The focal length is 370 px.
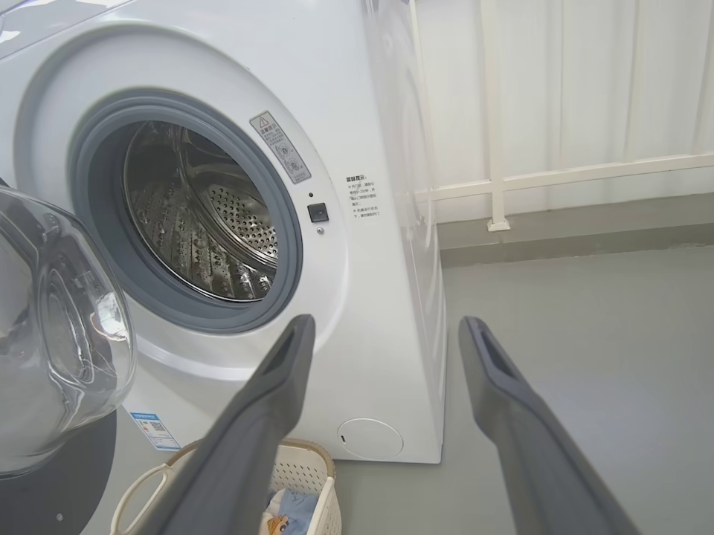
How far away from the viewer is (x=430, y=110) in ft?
4.06

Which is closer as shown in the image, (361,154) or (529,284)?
(361,154)

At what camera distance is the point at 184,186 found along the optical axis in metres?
0.86

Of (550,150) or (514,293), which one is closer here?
(514,293)

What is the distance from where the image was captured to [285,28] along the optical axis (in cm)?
35.0

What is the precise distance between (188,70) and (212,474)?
447mm

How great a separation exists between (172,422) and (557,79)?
4.493 ft

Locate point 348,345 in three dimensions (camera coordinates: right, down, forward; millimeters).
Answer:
(-13, 107, 497)

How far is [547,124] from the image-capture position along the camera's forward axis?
1.19m

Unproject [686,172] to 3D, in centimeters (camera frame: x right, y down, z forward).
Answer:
(109.9, -32.3, 117.2)

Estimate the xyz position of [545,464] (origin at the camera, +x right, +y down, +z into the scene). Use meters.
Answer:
(0.033, 0.034, 0.059)

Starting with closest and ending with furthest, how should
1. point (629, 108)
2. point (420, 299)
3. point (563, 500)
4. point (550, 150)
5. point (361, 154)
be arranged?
point (563, 500), point (361, 154), point (420, 299), point (629, 108), point (550, 150)

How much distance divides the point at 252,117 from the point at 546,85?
109.1 centimetres

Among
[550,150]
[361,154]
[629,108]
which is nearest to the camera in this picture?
[361,154]

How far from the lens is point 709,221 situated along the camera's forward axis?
3.299 ft

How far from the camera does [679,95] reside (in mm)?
1026

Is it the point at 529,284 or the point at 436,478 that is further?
the point at 529,284

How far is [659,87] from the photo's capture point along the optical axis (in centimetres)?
103.4

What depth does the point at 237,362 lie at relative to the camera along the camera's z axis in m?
0.59

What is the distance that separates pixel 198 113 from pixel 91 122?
15.1 cm

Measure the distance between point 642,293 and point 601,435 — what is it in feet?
1.63

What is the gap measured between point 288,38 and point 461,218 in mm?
1111

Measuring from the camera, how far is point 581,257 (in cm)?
111.5
